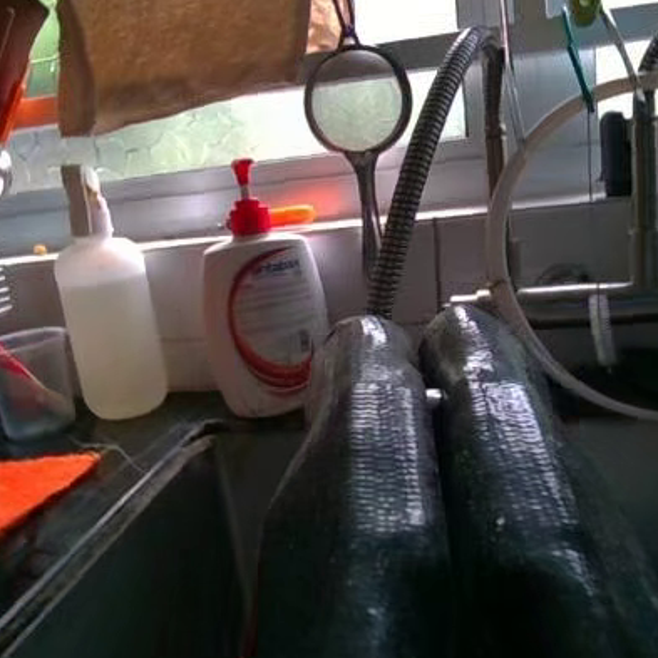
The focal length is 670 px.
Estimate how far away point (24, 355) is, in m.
0.514
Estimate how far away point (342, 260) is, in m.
0.532
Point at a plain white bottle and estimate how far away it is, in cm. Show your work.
Pixel: (107, 318)
Edge pixels: (78, 164), (130, 418)
Size in pixels = √((130 - 78)² + (418 - 164)²) = 259 px
True size ≈ 20.3 cm
Distance = focal length × true size / size in pixels = 670 × 20.3 / 259 = 52.5 cm
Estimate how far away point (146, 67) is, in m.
0.523
